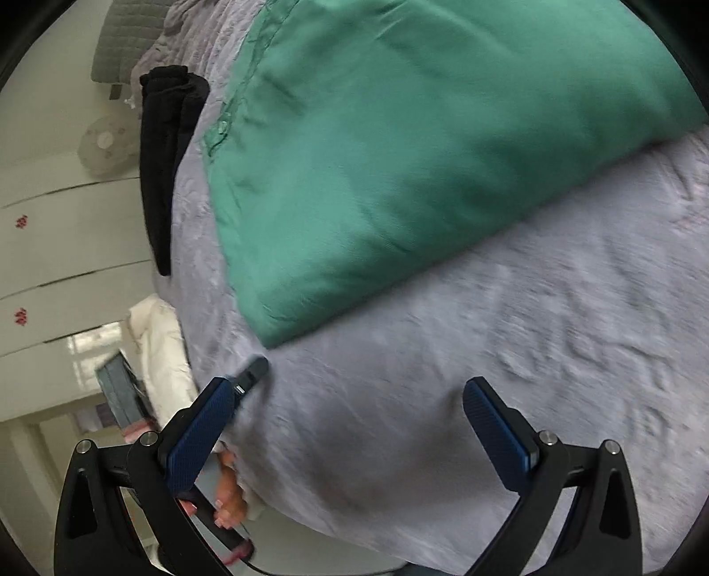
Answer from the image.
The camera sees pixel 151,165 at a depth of 14.7 inches.
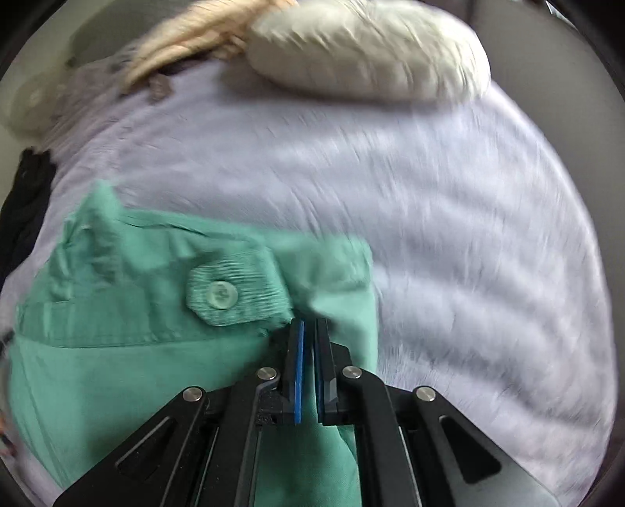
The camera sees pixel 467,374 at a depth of 4.9 inches.
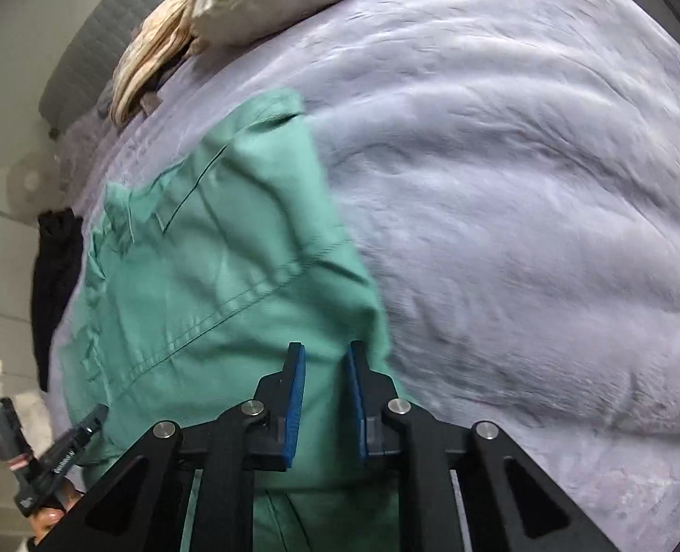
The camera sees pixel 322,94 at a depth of 6.7 inches.
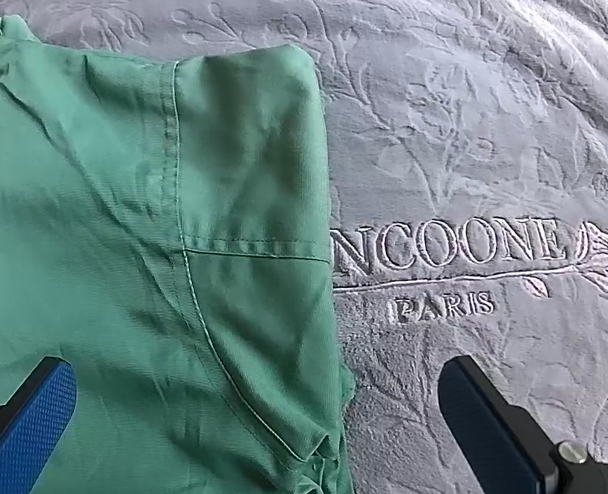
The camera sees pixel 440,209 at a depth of 9.9 inches.
